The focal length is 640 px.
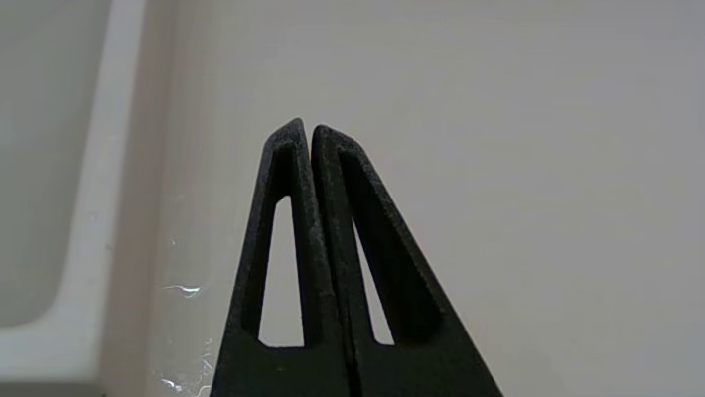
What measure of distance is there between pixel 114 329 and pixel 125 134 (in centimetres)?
7.7

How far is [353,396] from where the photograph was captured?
76mm

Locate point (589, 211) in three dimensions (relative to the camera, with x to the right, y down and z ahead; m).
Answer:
(0.106, 0.006, 0.309)

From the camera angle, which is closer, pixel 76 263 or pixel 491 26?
pixel 76 263

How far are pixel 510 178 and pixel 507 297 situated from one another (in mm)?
61

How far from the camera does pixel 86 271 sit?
20.2 centimetres

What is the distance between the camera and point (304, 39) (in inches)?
13.47

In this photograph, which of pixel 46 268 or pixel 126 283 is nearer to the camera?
pixel 126 283

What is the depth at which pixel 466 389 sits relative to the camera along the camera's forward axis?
0.076 metres

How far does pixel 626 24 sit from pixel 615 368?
0.659 ft

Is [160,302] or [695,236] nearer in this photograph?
[160,302]

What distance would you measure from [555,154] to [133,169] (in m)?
0.200

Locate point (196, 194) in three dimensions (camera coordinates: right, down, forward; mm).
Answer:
(-73, -2, 287)

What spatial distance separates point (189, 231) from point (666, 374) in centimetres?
20.4

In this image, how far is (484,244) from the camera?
0.293 m

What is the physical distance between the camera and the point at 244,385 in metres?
0.075

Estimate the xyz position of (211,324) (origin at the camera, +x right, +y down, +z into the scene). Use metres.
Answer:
(-0.059, 0.051, 0.258)

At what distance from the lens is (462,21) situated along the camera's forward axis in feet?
1.189

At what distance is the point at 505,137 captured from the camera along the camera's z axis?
32.5 cm

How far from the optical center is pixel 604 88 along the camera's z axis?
348 millimetres

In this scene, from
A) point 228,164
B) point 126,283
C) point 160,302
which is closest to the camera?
point 126,283

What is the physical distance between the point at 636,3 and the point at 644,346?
0.208 metres

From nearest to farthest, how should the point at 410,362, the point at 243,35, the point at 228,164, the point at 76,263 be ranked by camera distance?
the point at 410,362
the point at 76,263
the point at 228,164
the point at 243,35
